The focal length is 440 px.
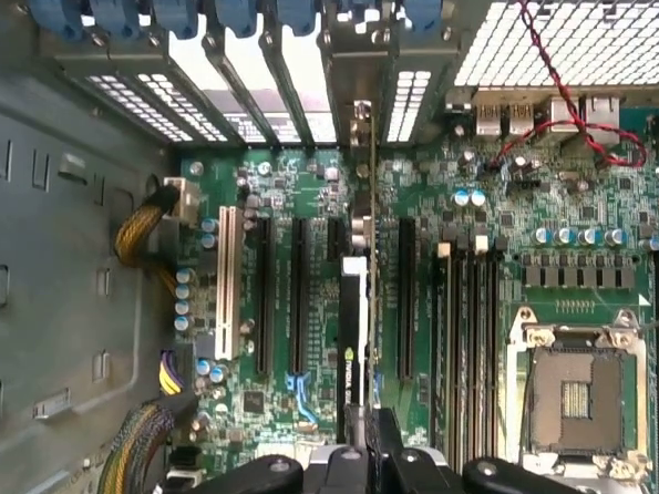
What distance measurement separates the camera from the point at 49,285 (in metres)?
0.168

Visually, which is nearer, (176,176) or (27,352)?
(27,352)

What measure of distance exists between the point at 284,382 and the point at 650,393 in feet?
0.676

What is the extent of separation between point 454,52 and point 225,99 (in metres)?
0.101

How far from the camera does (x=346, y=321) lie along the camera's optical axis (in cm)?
18.2

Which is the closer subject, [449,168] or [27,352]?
[27,352]

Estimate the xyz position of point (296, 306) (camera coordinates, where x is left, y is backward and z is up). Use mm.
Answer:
(19, -254, -35)

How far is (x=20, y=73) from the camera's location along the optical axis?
15.3 cm

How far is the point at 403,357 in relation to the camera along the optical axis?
24.6cm

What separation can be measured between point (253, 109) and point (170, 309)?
0.132 meters

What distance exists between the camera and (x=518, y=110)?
236mm

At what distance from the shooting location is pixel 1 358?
0.477ft

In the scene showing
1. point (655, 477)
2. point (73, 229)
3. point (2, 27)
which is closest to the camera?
point (2, 27)

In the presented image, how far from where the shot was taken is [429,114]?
0.205 m

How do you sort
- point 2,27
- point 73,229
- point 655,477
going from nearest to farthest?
point 2,27, point 73,229, point 655,477

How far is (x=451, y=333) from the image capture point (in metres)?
0.245

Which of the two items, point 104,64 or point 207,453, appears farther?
point 207,453

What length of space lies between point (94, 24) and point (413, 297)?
0.635 ft

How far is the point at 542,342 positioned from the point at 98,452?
23.2cm

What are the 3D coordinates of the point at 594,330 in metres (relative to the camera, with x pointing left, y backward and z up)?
(-0.148, -0.238, -0.047)

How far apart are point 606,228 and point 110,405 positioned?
0.920ft

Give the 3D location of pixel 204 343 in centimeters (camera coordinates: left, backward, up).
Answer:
(7.3, -25.4, -5.7)

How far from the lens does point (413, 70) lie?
0.161 m
